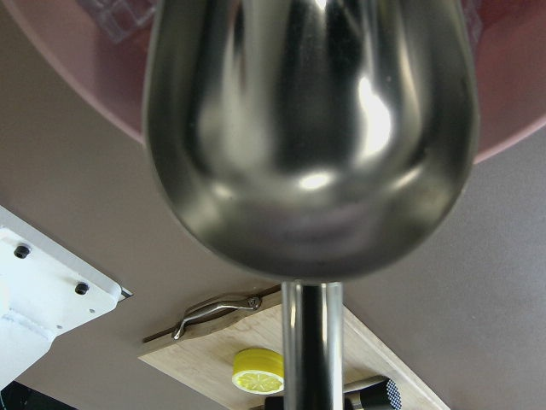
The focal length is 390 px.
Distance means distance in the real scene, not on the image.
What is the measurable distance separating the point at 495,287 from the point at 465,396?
0.718 ft

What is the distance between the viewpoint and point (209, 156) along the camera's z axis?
10.0cm

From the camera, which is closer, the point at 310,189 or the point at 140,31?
the point at 310,189

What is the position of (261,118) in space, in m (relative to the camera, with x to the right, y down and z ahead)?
(-0.003, -0.020, 0.094)

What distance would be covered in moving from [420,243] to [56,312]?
393mm

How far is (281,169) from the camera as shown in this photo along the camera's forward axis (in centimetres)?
9.6

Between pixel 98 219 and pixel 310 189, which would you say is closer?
pixel 310 189

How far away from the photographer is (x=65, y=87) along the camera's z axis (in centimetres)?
24.4

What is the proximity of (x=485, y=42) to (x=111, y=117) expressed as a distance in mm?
140

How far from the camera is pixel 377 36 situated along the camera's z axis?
92 mm

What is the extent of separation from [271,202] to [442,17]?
0.209 feet

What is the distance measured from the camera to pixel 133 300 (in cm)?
39.4

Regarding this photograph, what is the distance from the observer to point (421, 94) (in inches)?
3.82

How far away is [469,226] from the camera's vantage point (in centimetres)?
29.4

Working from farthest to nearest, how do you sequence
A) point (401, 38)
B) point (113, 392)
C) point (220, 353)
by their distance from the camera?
point (113, 392), point (220, 353), point (401, 38)

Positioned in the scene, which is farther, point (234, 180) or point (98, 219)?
point (98, 219)

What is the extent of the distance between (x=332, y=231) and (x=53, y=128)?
0.239 meters

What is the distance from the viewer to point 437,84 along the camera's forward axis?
3.90 inches

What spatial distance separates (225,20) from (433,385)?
0.495 meters

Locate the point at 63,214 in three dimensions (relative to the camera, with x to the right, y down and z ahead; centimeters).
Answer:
(-17.1, 0.9, 32.0)

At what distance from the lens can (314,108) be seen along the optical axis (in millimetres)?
92

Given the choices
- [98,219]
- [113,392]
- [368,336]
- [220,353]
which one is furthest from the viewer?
[113,392]

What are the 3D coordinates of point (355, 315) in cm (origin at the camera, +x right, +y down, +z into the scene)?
(7.8, 10.8, 38.1)
